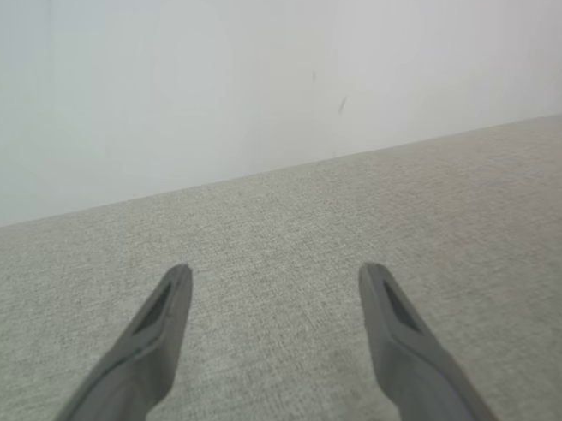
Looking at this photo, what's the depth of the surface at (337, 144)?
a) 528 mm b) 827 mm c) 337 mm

a) 528 mm

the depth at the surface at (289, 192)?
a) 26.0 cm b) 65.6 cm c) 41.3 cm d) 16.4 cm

a) 26.0 cm

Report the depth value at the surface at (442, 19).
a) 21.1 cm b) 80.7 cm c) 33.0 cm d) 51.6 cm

d) 51.6 cm

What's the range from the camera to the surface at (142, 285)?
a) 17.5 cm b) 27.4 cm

a) 17.5 cm

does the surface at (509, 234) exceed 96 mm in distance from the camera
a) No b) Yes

b) Yes

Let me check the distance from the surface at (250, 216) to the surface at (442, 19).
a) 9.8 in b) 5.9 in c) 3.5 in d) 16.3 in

d) 16.3 in

